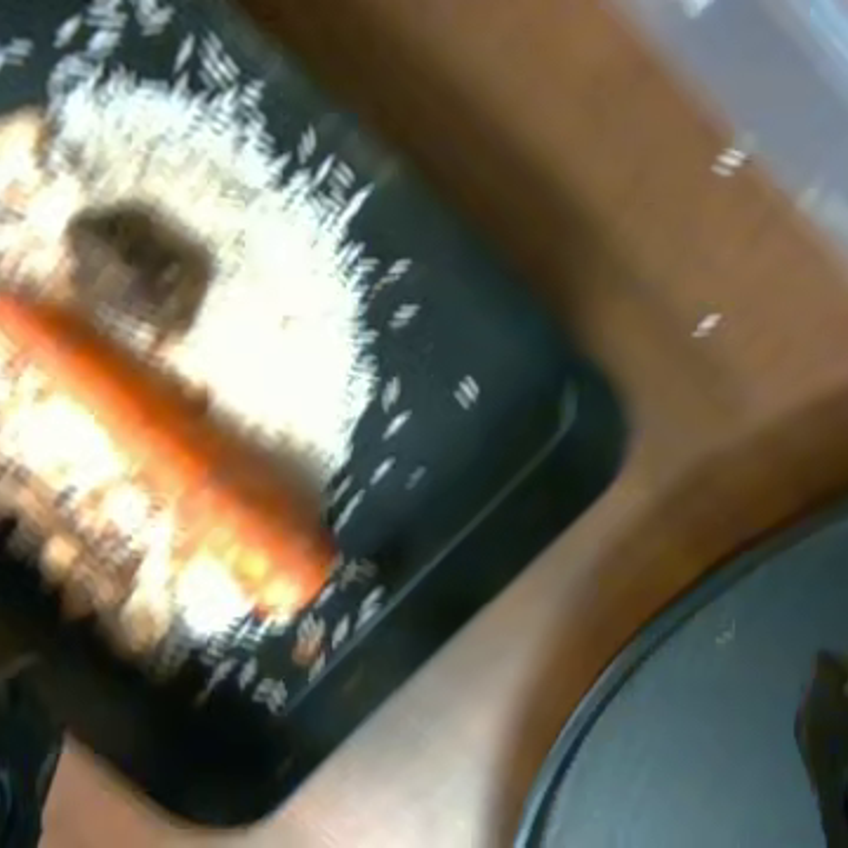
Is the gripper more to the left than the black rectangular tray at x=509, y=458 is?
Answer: yes
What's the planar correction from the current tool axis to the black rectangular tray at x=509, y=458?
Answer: right 0.02 m, down 0.05 m
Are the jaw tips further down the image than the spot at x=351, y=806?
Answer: no
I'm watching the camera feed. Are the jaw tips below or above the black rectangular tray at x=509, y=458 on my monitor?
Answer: below
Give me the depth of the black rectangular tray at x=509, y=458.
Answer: 0.25 m
